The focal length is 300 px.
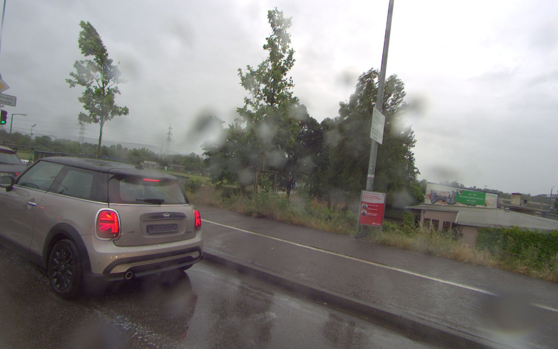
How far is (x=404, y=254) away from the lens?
681cm

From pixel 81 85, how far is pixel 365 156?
86.0 ft

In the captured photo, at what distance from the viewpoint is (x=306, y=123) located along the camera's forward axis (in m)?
40.0

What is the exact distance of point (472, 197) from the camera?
4819 cm

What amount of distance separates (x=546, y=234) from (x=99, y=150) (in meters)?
23.9

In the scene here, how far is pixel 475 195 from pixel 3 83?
5708cm

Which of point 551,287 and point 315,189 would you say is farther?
point 315,189

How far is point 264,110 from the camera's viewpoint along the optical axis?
9975 millimetres

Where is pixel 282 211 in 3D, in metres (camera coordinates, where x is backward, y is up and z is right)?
(-9.26, -1.11, 0.11)

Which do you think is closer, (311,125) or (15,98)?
(15,98)

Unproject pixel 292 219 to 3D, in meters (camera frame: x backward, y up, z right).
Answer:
(-9.04, -1.32, 0.41)

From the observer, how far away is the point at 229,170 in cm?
4233

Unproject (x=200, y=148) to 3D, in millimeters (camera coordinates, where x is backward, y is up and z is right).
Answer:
(-43853, 3655, -11293)

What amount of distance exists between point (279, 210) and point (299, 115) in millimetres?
3239

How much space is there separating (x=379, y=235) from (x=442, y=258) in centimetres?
152

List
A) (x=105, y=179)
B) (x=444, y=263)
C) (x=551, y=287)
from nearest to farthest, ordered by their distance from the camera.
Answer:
(x=105, y=179) < (x=551, y=287) < (x=444, y=263)

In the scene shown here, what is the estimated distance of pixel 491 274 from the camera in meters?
5.92

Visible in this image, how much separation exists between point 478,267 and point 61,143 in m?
24.1

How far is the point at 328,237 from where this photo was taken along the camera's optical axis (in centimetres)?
766

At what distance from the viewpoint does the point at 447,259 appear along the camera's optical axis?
6836 millimetres

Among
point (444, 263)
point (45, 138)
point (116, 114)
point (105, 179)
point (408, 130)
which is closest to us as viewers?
point (105, 179)

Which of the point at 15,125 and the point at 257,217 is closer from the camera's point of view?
the point at 257,217

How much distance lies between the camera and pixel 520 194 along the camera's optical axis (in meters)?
51.7
